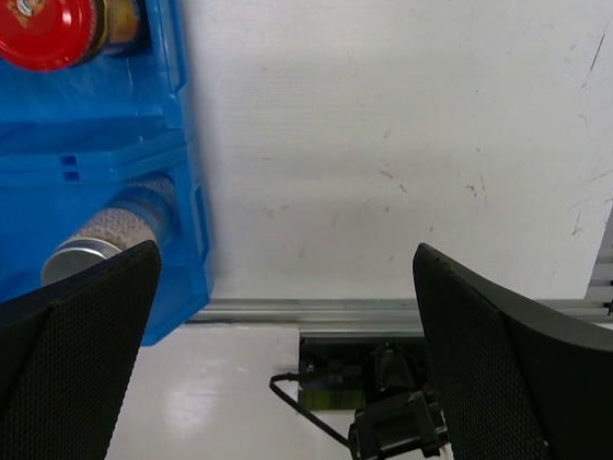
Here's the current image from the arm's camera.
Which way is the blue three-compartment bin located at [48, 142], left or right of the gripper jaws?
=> Left.
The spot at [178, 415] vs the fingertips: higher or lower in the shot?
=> Lower.
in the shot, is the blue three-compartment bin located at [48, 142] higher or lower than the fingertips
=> Higher.
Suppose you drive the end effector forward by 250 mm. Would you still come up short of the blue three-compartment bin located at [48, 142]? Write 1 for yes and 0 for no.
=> 0
